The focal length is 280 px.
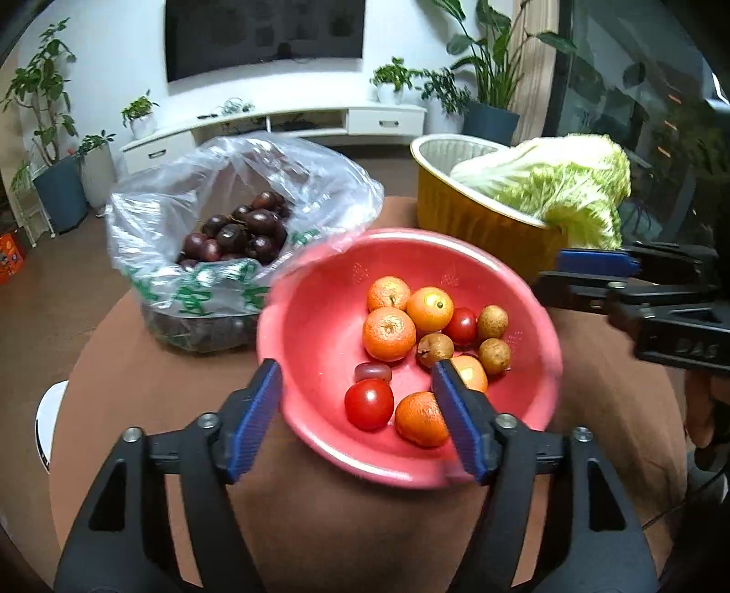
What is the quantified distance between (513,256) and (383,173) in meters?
1.676

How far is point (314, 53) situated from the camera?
4.521 feet

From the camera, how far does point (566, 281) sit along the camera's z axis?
4.42 inches

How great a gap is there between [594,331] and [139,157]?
2145 mm

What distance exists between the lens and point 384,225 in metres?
0.351

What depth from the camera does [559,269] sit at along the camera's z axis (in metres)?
0.147

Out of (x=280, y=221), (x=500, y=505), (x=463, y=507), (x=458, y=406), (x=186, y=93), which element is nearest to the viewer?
(x=500, y=505)

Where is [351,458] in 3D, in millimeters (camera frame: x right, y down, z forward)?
(-2, 72, 108)

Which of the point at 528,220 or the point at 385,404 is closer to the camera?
the point at 385,404

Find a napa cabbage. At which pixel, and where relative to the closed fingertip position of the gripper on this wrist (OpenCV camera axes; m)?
(561, 182), offset (0.168, -0.125, 0.041)

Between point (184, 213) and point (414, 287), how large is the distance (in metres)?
0.227

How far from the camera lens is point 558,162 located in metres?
0.174

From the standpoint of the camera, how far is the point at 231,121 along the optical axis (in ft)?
5.054

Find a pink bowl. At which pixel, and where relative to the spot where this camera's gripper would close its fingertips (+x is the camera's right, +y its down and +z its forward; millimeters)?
(320, 291), offset (-26, -36, 75)

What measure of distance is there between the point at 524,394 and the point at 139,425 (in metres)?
0.275

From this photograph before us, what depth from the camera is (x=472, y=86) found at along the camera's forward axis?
1.670 metres

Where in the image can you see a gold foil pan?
[456,205]

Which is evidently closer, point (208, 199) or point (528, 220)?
point (528, 220)

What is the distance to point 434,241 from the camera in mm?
229

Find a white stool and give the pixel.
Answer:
(46, 424)

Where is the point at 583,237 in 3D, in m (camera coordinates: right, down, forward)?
(0.184, -0.045, 0.170)
